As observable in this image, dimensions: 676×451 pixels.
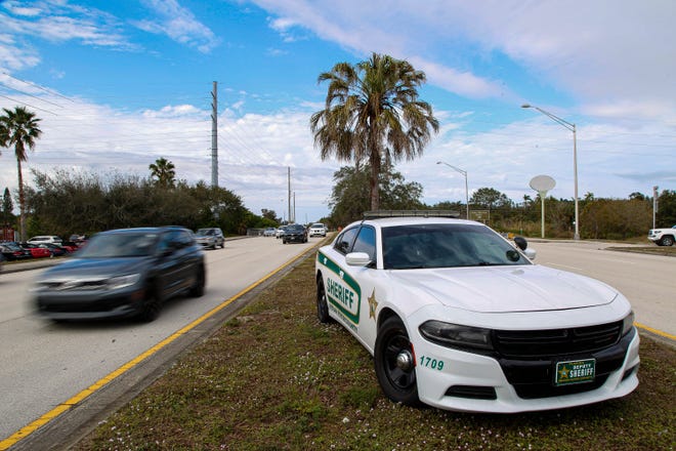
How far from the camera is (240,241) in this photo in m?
45.3

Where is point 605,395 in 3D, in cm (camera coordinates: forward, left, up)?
(291, -179, -113)

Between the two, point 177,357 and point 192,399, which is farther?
point 177,357

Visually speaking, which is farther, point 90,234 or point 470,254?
point 90,234

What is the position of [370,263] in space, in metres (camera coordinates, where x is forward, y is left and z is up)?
(4.46, -0.33, -0.39)

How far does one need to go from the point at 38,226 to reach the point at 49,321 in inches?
2134

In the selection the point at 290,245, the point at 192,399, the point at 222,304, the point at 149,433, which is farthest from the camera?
the point at 290,245

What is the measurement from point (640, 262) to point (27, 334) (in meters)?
17.6

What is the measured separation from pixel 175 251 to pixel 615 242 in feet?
114

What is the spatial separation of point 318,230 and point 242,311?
41804 mm

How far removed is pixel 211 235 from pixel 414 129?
1907 centimetres

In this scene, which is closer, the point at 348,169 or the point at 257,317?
the point at 257,317

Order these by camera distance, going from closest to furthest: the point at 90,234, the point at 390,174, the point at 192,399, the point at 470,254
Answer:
the point at 192,399 < the point at 470,254 < the point at 90,234 < the point at 390,174

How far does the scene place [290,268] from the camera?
14633 mm

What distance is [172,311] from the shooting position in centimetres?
799

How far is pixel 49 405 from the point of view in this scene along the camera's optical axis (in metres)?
3.79

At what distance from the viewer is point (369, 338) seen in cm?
405

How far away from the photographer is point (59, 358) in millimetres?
5184

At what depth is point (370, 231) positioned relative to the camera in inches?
198

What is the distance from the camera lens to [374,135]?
16.5 meters

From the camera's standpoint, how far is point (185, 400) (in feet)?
12.0

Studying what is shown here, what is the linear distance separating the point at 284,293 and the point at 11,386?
5156 millimetres

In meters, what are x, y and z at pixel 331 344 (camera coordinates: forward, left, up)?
(5.10, 0.08, -1.40)
